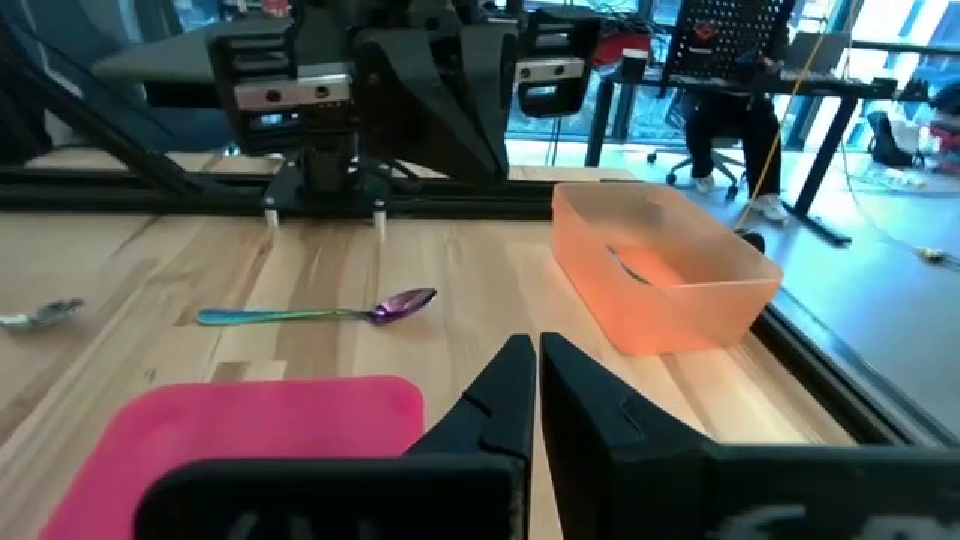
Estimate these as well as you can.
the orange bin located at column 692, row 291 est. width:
19.6 centimeters.
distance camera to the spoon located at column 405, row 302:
37.6 centimeters.
